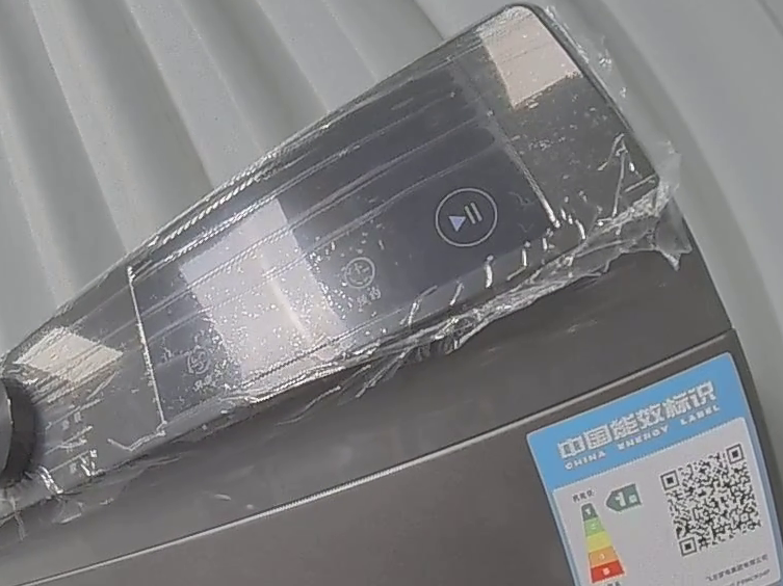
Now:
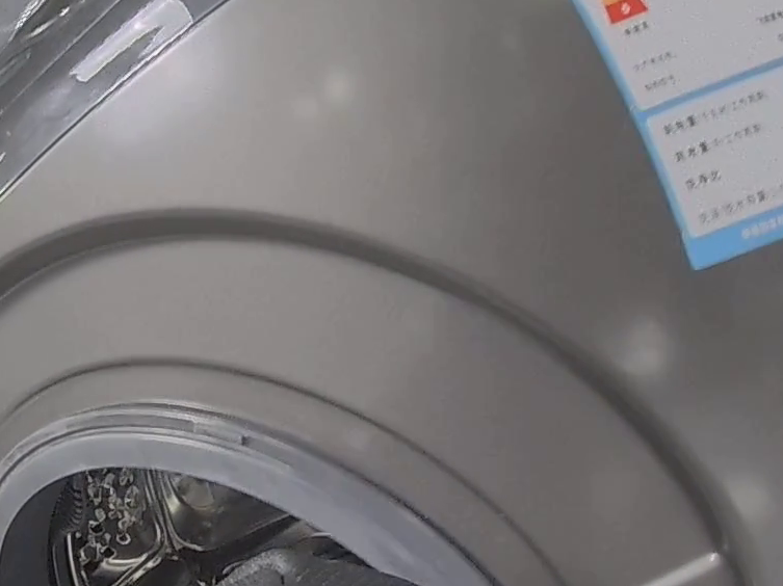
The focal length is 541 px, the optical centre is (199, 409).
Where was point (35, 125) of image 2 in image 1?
[136, 523]
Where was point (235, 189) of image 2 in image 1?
out of view
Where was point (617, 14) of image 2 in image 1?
[598, 574]
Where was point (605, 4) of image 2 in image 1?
[591, 567]
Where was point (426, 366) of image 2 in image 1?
out of view
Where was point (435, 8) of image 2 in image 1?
[461, 550]
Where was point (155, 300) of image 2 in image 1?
out of view
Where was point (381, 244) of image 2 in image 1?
out of view
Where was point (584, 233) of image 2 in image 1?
out of view
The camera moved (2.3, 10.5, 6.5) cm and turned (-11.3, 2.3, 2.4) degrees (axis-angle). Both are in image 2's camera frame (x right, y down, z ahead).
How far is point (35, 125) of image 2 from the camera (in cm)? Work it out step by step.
Same point in image 1: (136, 523)
Lens distortion: too large to triangulate
Depth ≈ 17.2 cm
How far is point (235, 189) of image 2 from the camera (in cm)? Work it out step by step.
Same point in image 1: out of view, so can't triangulate
Depth ≈ 14.7 cm
